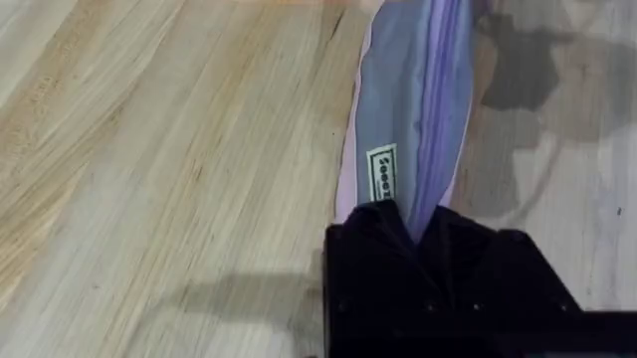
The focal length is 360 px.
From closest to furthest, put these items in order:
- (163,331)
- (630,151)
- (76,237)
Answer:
(163,331)
(76,237)
(630,151)

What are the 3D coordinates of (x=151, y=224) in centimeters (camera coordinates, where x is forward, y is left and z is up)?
(25.9, 11.7, -3.0)

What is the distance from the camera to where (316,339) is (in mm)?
234

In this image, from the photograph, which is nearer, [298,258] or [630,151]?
[298,258]

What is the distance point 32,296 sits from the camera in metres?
0.243

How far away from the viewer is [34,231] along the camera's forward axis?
257 mm

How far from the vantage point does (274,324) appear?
23.7 centimetres

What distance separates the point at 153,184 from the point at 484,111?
0.860 ft

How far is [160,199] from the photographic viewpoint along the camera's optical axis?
0.869ft

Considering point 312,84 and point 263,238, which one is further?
point 312,84

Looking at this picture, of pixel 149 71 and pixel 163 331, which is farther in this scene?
pixel 149 71

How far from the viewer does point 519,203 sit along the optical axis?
26.5cm

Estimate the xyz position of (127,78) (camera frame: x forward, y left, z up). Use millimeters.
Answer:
(299, 155, 86)

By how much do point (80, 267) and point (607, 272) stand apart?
36.3cm

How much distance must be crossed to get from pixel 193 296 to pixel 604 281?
0.279 meters

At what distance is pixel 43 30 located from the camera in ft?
1.032

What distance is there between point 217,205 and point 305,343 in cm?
11.3

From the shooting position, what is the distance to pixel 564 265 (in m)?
0.250

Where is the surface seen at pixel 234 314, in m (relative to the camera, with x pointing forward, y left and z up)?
(0.239, 0.054, -0.087)

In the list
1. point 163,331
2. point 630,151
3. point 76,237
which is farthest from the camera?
point 630,151

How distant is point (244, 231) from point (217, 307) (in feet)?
0.175

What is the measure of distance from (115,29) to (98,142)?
10.9cm

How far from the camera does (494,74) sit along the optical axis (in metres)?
0.302
